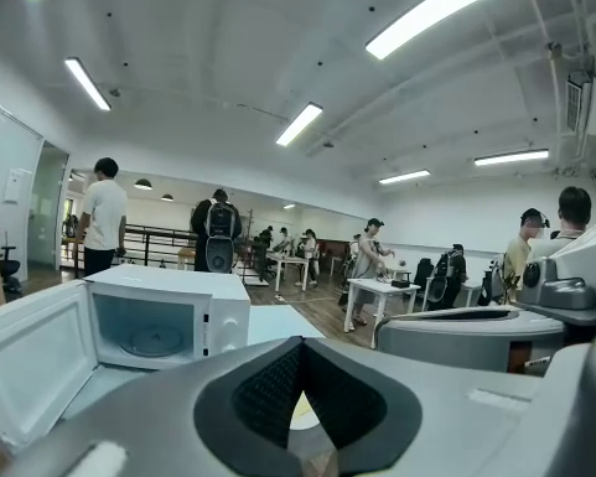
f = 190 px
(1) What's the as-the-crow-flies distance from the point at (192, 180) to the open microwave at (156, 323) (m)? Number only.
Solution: 3.76
